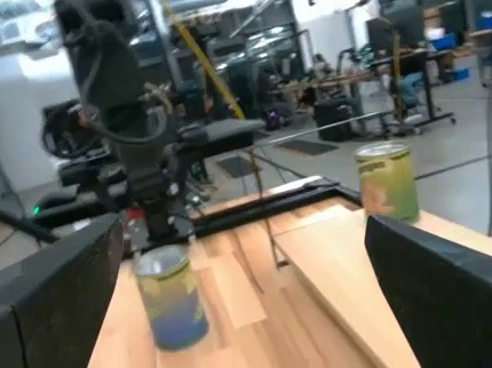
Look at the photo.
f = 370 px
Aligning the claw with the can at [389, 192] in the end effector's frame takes 20.7 centimetres to the right and 13.9 centimetres down.
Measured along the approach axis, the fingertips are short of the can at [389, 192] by 32.3 centimetres.
